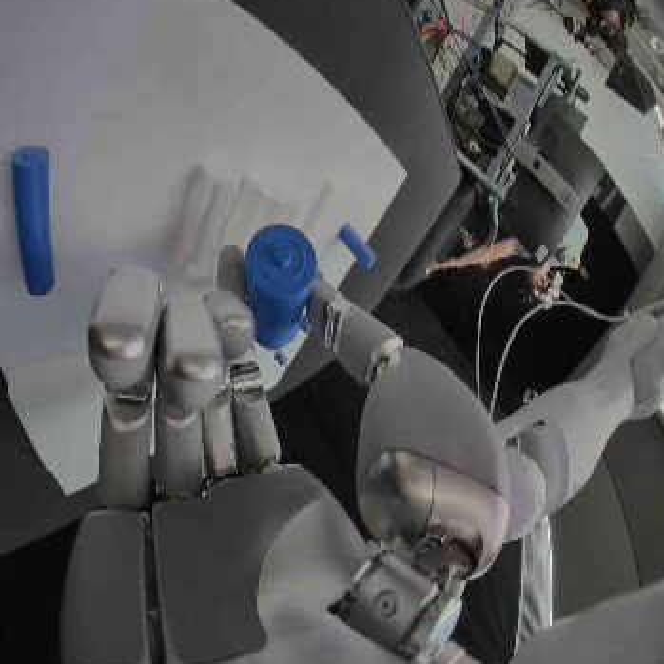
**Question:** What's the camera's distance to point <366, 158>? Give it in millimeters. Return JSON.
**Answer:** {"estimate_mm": 208}

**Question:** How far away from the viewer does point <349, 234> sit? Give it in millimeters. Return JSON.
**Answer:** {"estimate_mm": 243}

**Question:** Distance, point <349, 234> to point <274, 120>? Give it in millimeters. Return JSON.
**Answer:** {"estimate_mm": 133}

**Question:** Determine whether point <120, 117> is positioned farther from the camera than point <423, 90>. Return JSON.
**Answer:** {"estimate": false}

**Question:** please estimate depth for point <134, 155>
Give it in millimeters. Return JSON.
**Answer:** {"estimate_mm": 76}

